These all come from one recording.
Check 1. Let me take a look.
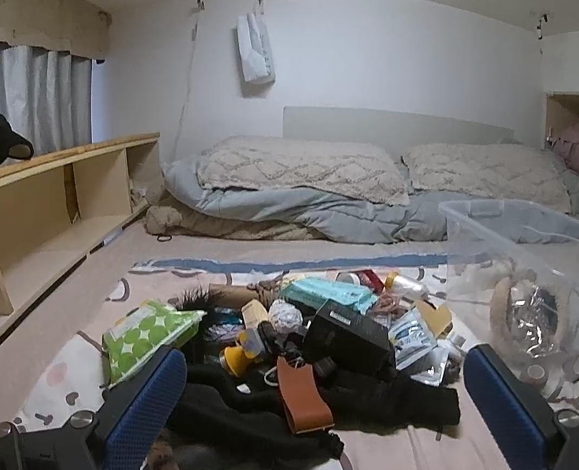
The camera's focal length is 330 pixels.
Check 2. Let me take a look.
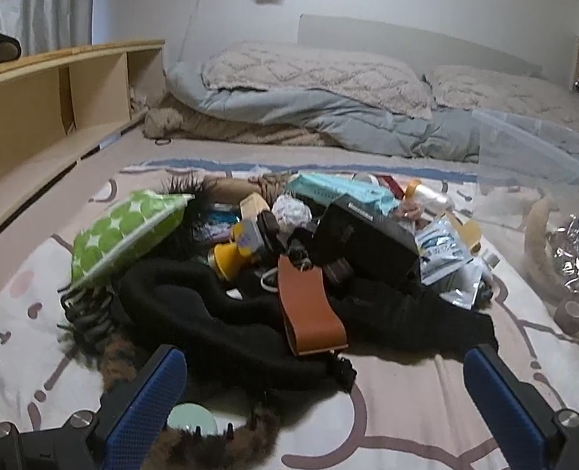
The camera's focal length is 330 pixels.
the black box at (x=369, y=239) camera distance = 29.6 centimetres
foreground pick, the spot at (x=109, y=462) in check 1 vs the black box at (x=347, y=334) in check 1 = the spot at (x=109, y=462) in check 1
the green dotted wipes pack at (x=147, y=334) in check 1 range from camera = 35.6 centimetres
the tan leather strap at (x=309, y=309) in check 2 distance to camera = 26.8 centimetres
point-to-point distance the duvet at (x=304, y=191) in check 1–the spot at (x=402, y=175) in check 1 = 36.1 centimetres
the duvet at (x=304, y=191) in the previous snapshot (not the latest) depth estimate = 99.6 centimetres
